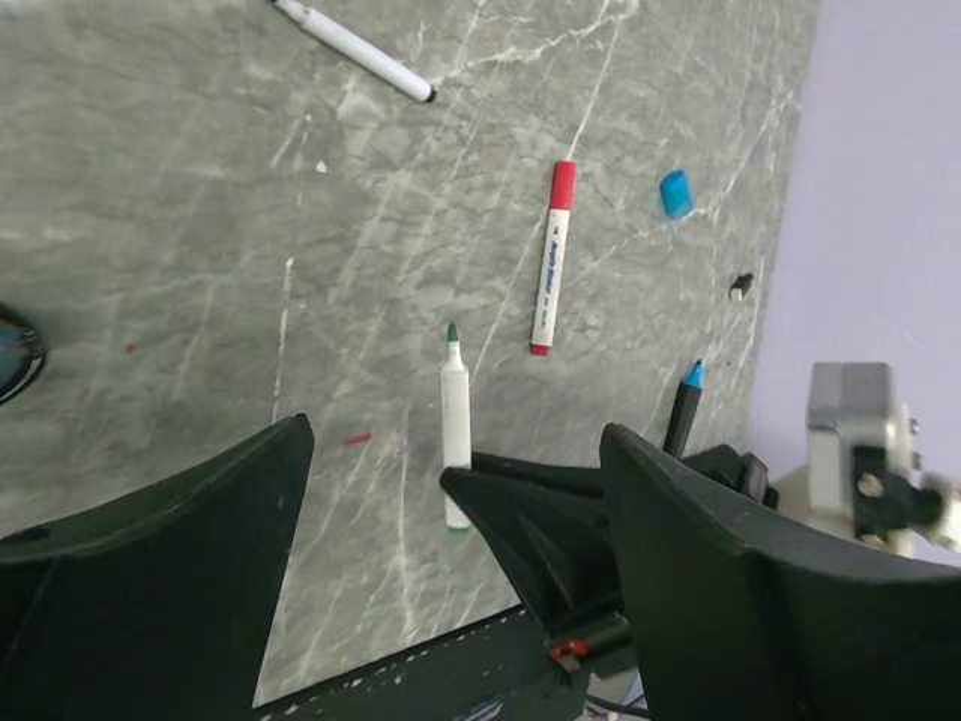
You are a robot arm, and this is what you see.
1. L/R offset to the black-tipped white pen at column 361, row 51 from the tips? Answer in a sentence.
Compared with the fingertips, the black-tipped white pen at column 361, row 51 sits off to the side by 0.048 m left.
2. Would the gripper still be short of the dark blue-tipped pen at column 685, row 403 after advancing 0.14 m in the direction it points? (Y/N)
Y
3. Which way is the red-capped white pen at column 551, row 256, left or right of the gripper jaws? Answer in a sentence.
To reach the red-capped white pen at column 551, row 256, the hand has to go right.
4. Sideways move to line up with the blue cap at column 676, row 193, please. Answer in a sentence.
The lateral shift required before the jaws line up with the blue cap at column 676, row 193 is 0.159 m right.
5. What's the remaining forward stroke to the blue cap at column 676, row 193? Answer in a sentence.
Moving straight along its axis, the tool tip reaches the level of the blue cap at column 676, row 193 after 0.323 m.
